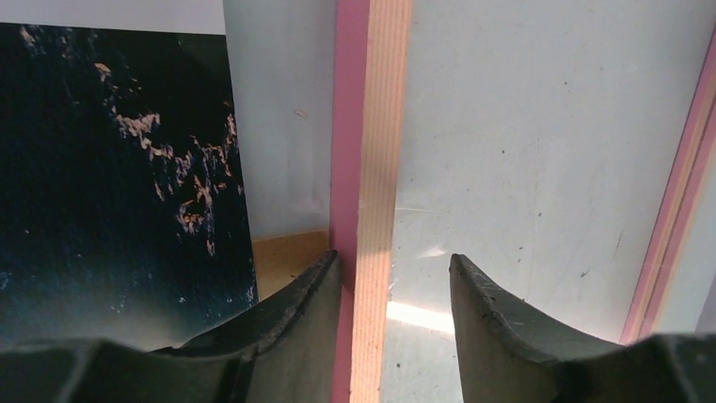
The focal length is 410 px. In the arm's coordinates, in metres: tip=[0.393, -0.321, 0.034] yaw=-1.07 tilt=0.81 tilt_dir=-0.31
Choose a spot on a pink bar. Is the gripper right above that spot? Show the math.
Pink bar: pixel (342, 104)
Where the gripper would land: (391, 260)
Gap right in the image ≈ -0.012 m
Gap up in the image ≈ 0.057 m
Image right, in the arm's axes = (cos(yaw), sin(yaw)) = (cos(-1.07), sin(-1.07)) = (0.480, -0.877)
Image up, in the arm's axes = (-sin(yaw), cos(yaw)) = (0.877, 0.480)
Move = gap right · image right + gap up · image up = -0.012 · (0.480, -0.877) + 0.057 · (0.877, 0.480) = (0.044, 0.038) m
New position = tip + move = (0.393, -0.321) + (0.044, 0.038) = (0.437, -0.283) m
Length of the move = √(0.044² + 0.038²) = 0.058 m
Lined up (within 0.02 m)? 0.058 ≥ 0.02, so no
